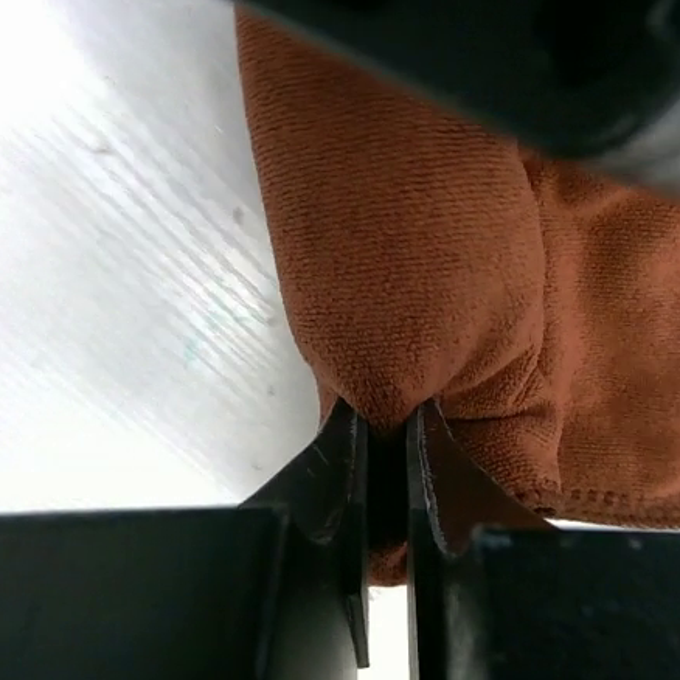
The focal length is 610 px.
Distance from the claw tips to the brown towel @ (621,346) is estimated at six centimetres.
